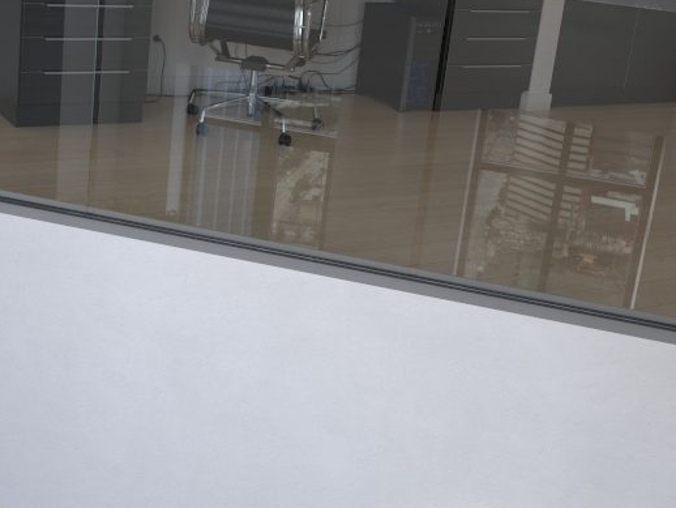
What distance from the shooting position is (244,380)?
11.4 feet

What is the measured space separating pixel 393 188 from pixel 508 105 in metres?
0.40

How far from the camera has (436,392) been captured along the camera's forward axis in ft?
11.0

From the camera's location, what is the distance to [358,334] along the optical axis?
3.35 metres

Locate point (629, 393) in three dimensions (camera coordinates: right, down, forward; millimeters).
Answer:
(783, 373, 3225)

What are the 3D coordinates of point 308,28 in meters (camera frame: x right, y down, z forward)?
(-0.08, -0.63, 3.21)

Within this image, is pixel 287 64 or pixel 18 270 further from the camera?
pixel 18 270

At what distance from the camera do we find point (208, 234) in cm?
347

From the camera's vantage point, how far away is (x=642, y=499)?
3313mm

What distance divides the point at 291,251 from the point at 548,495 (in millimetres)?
1002

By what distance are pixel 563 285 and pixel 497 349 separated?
10.0 inches

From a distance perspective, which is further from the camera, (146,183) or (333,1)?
(146,183)

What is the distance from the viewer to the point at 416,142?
324 cm

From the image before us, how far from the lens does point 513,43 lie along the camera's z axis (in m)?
3.10

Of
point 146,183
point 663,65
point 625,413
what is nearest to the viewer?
point 663,65

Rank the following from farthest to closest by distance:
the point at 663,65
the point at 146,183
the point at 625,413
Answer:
1. the point at 146,183
2. the point at 625,413
3. the point at 663,65

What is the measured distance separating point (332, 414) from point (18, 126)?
4.25 ft

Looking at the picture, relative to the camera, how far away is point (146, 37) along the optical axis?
10.9 ft

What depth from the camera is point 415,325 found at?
3.30 m

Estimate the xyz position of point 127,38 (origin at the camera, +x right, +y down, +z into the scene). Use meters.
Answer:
(-0.62, -0.63, 3.33)

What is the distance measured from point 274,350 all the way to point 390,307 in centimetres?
38

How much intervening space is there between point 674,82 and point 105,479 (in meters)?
2.10

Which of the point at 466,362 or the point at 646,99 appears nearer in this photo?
the point at 646,99
